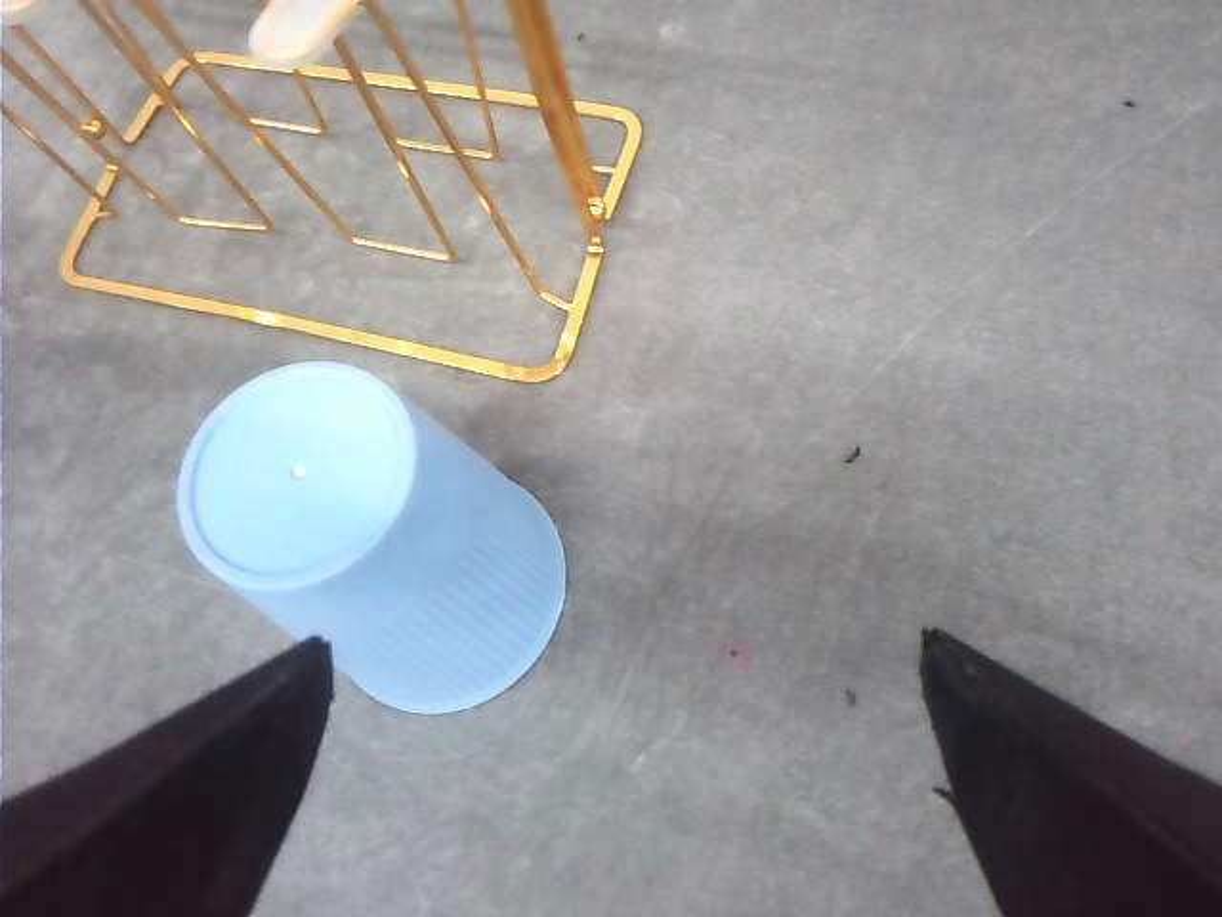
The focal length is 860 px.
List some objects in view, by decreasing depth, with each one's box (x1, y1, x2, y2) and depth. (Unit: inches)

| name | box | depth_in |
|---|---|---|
| gold wire rack | [0, 0, 642, 382] | 14.2 |
| light blue cylinder | [178, 361, 565, 714] | 7.7 |

